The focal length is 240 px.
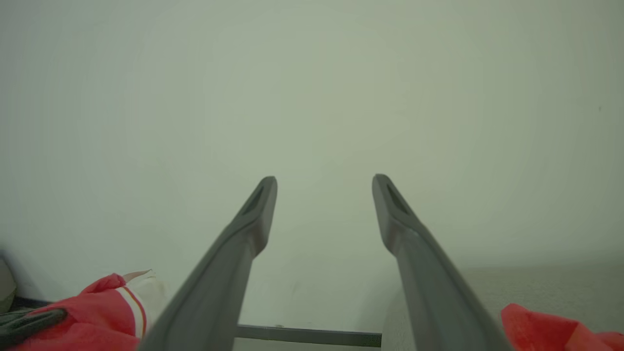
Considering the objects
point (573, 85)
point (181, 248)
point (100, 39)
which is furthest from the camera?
point (181, 248)

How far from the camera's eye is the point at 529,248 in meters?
0.454

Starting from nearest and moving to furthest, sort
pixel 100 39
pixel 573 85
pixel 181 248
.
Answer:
1. pixel 573 85
2. pixel 100 39
3. pixel 181 248

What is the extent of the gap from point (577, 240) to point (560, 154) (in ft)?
0.595

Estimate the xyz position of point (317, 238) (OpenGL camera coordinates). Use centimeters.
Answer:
(1.0, -14.1, -52.6)

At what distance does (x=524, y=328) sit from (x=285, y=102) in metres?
0.429

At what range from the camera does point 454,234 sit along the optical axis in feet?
1.547

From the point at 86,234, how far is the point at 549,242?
1.092 metres

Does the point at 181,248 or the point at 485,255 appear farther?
the point at 181,248

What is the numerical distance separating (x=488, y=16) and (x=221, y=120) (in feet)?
1.541

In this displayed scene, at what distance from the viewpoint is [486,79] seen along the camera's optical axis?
1.216 ft

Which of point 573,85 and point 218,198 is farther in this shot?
point 218,198

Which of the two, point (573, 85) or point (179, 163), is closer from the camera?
point (573, 85)

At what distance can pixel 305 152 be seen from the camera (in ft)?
1.526

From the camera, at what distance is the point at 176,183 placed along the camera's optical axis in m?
0.536

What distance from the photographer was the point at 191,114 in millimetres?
473

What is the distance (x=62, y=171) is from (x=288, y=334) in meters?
0.717

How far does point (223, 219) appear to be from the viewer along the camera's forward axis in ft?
1.792

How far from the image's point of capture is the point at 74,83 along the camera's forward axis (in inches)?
19.17

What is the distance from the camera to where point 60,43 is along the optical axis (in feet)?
1.492

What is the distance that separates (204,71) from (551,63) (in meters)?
0.564

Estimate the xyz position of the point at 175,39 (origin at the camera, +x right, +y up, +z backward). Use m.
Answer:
(-0.245, 0.242, -0.421)

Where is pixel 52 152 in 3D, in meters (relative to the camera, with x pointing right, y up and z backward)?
(-0.643, 0.054, -0.562)
